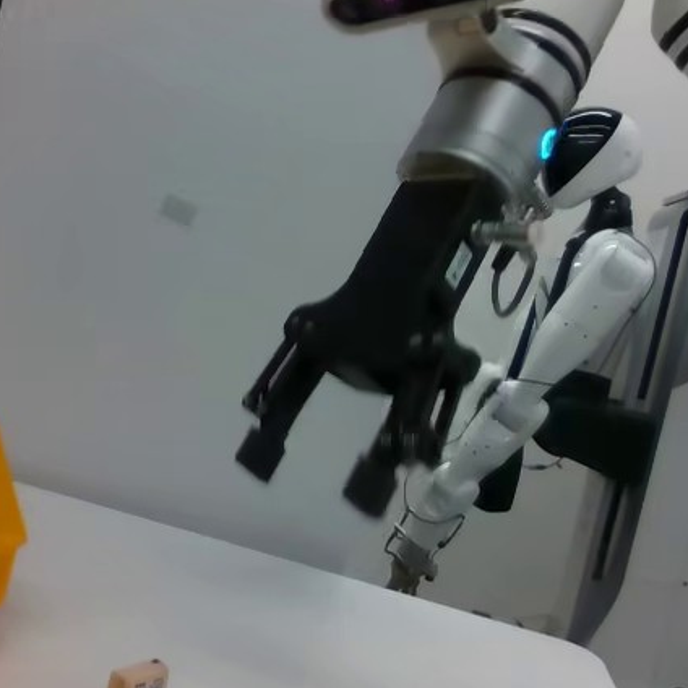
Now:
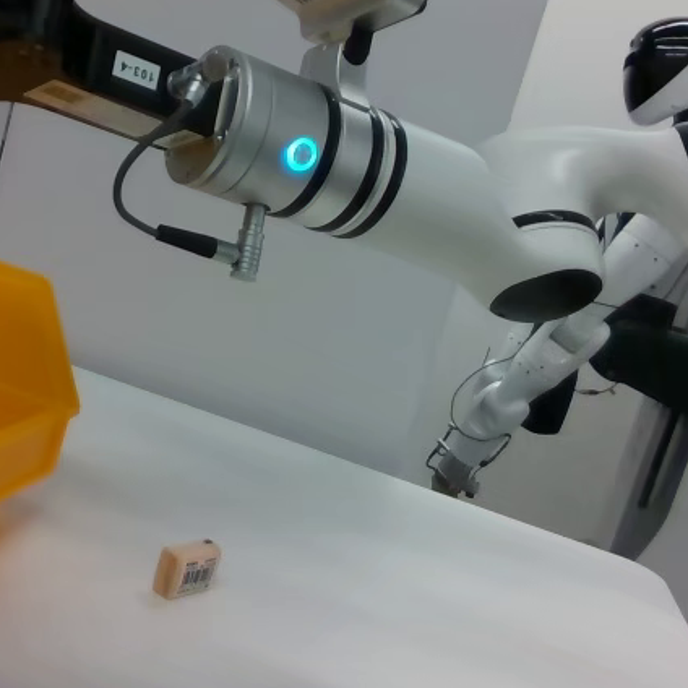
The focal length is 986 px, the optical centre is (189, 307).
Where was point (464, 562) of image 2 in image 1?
[407, 657]
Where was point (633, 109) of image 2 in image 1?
[552, 195]
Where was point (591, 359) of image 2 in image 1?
[534, 436]
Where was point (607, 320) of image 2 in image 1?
[545, 397]
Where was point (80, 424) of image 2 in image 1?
[28, 551]
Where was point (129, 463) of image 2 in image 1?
[79, 583]
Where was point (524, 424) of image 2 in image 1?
[476, 503]
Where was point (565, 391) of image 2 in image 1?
[512, 468]
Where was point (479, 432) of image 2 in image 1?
[433, 514]
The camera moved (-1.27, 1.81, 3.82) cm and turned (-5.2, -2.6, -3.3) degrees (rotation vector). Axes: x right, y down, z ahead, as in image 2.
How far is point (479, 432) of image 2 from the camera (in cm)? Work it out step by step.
Match in image 1: (433, 514)
Lens distortion: small
Without the rotation = (433, 514) rotated by (5.2, 2.6, 3.3) degrees = (467, 439)
Disparity in x = 467 - 479 = -12 px
Pixels from centre = 467 - 189 = 278 px
Depth = (focal length × move right - pixels from centre × move ahead) / disparity = (986 × (-1.27) - 278 × 3.82) / (-12) = (-1252.22 - 1061.96) / (-12) = -2314.18 / (-12) = 192.8 cm
